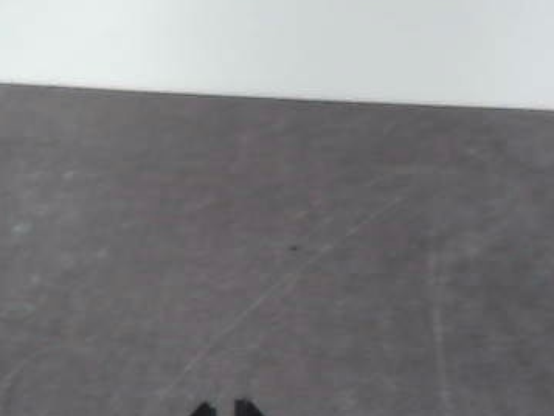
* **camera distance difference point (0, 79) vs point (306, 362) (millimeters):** 326
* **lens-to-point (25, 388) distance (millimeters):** 336
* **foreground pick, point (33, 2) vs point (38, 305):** point (38, 305)
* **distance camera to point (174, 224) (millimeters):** 493
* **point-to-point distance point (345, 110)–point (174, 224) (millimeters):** 291
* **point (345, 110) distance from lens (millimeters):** 723
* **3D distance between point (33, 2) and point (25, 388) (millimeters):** 453
